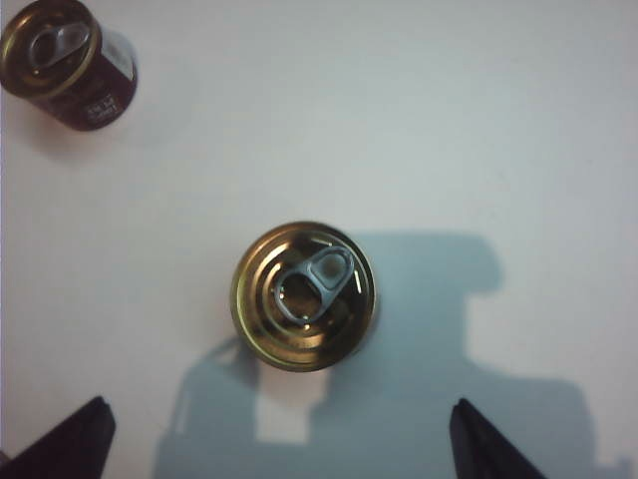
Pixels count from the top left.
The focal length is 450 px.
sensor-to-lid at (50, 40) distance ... 22 cm
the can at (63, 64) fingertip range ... 20 cm
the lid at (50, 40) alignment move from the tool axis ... Left: 13 cm, up: 5 cm
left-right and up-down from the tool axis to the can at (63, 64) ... Left: 12 cm, up: 4 cm
